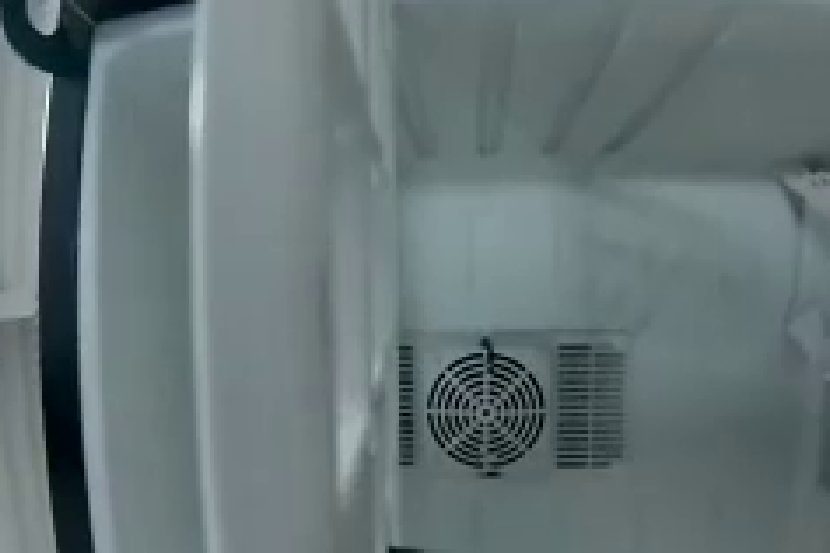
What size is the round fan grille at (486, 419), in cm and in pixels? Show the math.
Actual size ~ 5.9 cm
Edges: (486, 351), (486, 470)
Size in pixels = 470 - 351 = 119 px
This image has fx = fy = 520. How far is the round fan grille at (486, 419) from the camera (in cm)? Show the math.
Depth = focal length * actual size / size in pixels = 520 * 5.9 / 119 = 25.8 cm
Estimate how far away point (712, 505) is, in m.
0.226
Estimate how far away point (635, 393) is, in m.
0.237
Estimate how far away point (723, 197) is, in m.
0.230
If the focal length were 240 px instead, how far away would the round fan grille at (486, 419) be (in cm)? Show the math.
Depth = focal length * actual size / size in pixels = 240 * 5.9 / 119 = 11.9 cm
